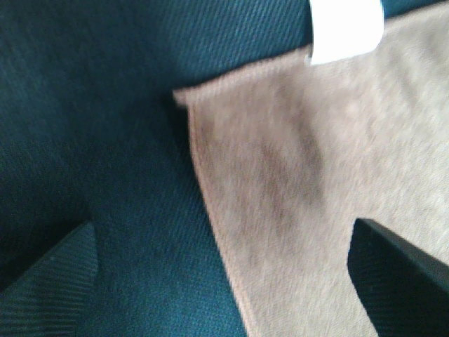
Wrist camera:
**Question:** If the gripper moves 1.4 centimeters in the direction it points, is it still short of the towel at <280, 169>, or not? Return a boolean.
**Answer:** true

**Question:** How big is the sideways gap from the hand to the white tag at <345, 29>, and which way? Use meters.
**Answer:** 0.052 to the right

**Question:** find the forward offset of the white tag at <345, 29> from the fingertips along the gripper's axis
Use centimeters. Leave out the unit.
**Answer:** 5.1

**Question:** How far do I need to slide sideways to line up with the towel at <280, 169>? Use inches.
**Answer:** 1.0 to the right

